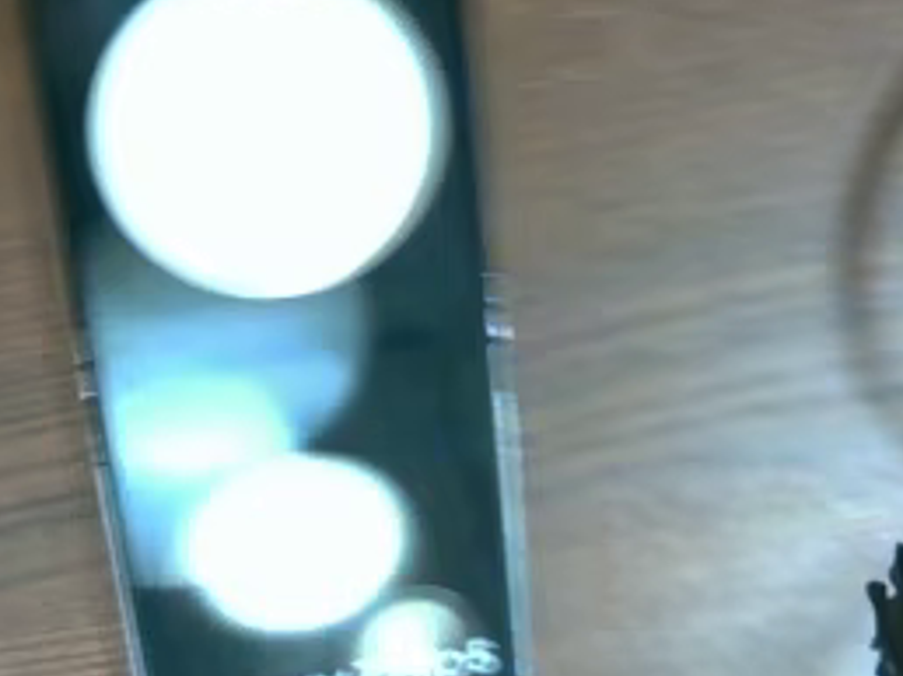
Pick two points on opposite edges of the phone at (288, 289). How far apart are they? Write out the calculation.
Actual size ≈ 7.0 cm
Edges: (73, 313), (487, 267)
Size in the image = √((487 - 73)² + (313 - 267)²) = 417 px
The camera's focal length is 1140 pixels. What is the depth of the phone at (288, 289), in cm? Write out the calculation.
Depth = focal length × actual size / size in the image = 1140 × 7.0 / 417 = 19.1 cm
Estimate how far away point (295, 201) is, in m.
0.188
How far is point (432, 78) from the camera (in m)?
0.187
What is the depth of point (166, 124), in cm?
18.2
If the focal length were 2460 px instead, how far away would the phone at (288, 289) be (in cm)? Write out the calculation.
Depth = focal length × actual size / size in the image = 2460 × 7.0 / 417 = 41.3 cm
